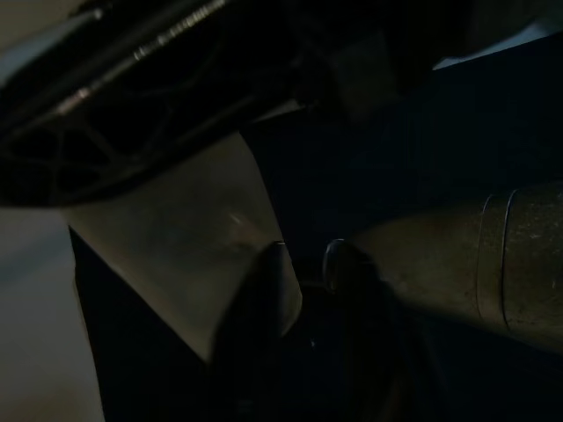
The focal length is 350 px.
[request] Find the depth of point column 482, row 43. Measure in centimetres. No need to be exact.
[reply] 8 cm.
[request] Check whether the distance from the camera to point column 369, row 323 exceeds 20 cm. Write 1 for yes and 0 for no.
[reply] 0
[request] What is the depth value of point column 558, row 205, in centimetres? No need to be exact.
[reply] 17 cm.
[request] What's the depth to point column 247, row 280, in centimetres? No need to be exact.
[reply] 9 cm.
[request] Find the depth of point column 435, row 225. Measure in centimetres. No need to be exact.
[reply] 23 cm.
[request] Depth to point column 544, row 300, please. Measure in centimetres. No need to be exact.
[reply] 17 cm.
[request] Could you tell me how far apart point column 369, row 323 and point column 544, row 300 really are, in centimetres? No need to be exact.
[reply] 14 cm.
